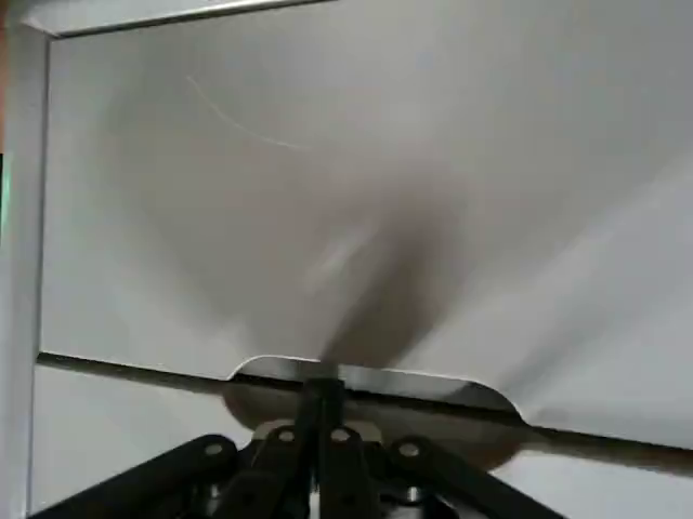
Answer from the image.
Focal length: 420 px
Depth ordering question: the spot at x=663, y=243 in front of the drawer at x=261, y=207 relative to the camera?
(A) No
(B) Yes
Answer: B
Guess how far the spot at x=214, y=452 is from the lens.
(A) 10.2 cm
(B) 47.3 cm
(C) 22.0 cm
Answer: A
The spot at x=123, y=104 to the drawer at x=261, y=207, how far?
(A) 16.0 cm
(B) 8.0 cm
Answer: B
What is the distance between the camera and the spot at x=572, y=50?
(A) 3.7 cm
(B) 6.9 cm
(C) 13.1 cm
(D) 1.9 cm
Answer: C
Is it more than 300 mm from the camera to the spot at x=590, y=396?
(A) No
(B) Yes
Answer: A
